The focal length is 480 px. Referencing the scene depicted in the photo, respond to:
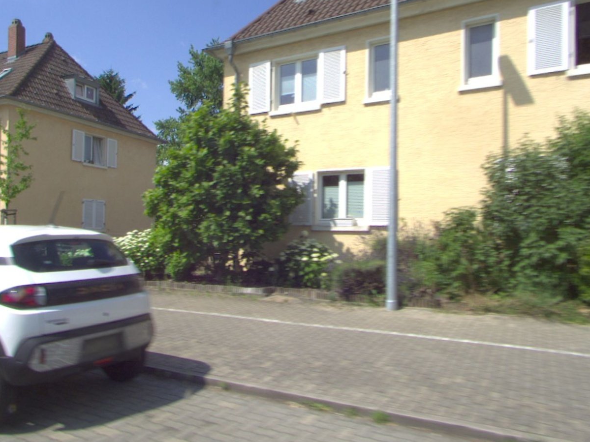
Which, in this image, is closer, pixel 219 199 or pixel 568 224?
pixel 568 224

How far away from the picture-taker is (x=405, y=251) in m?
10.6

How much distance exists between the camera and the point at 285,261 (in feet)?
36.8

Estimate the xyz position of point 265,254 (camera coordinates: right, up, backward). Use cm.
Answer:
(-77, -83, -1224)

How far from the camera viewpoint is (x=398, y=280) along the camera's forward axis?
8.83m

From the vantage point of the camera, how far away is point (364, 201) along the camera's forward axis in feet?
38.6

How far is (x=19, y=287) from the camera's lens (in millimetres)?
3392

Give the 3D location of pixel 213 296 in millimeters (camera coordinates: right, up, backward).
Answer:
(-1684, -1496, -9829)

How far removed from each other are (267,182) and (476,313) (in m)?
5.42

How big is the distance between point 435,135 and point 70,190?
16.2 m

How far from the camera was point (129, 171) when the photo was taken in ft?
78.9

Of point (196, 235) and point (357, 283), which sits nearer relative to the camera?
point (357, 283)

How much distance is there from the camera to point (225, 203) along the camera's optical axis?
33.5 ft

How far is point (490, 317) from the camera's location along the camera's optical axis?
308 inches

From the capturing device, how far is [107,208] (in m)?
22.6

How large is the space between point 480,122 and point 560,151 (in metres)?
2.44

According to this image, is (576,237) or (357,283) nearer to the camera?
(576,237)

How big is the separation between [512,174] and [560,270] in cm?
165

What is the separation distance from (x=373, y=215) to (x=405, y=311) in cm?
350

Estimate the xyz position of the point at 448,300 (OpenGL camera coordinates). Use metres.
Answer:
(2.60, -1.31, -8.50)

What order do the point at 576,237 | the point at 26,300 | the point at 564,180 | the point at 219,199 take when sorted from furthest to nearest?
the point at 219,199
the point at 564,180
the point at 576,237
the point at 26,300

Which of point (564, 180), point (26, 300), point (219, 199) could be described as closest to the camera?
point (26, 300)

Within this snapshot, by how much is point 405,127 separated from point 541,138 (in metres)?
2.69
